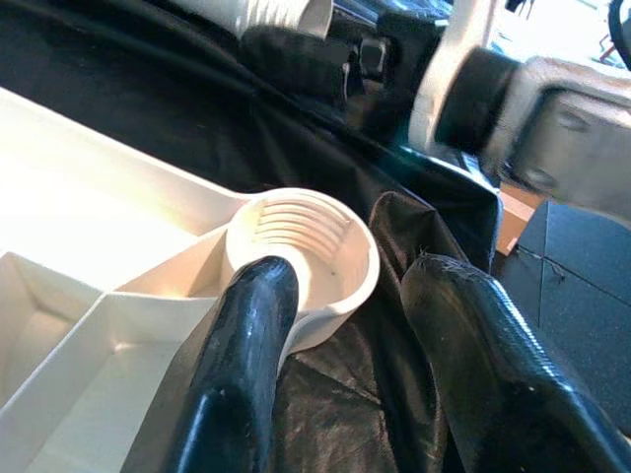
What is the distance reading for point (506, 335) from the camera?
0.063 metres

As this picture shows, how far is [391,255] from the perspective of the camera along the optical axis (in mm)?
162

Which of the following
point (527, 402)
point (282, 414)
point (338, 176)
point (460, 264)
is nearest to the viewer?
point (527, 402)

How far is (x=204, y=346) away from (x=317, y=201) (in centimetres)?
9.5

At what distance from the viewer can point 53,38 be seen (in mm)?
189

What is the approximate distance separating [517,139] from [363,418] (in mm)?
107

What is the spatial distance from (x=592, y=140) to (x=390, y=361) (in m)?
0.096

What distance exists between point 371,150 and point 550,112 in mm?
74

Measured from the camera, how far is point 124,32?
19.6 centimetres

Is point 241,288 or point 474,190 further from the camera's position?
point 474,190

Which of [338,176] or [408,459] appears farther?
[338,176]

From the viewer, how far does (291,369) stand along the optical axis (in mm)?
132

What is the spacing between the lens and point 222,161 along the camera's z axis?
0.176 meters

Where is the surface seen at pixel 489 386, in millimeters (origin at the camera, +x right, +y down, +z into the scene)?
(27, 23, 62)

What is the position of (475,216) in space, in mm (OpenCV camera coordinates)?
(76, -10, 193)

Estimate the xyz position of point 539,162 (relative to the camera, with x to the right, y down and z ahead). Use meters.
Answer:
(0.075, -0.026, 0.135)

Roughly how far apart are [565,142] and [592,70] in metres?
0.022

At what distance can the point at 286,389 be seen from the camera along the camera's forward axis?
0.127 metres

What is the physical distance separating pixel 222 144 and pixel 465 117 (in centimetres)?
10.3

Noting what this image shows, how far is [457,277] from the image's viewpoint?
8.0cm

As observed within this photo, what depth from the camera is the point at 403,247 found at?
162mm

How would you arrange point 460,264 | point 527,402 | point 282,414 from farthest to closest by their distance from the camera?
1. point 282,414
2. point 460,264
3. point 527,402
